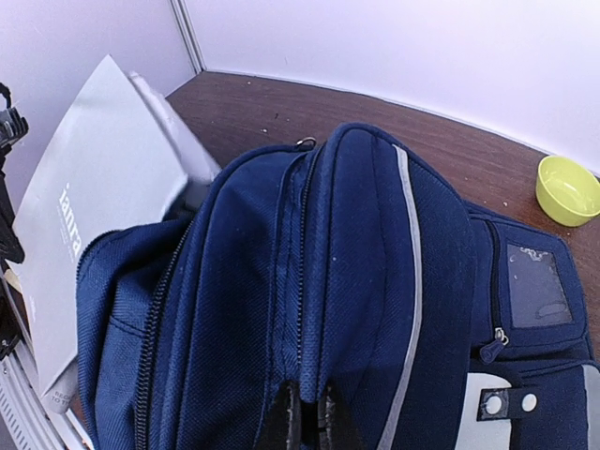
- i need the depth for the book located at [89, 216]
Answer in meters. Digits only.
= 0.166
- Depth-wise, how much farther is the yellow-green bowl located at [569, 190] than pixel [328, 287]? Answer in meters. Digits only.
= 0.279
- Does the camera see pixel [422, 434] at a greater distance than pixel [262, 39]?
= no
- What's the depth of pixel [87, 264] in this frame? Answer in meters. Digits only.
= 0.101
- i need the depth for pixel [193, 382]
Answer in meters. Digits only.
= 0.085
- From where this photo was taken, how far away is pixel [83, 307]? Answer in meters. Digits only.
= 0.098
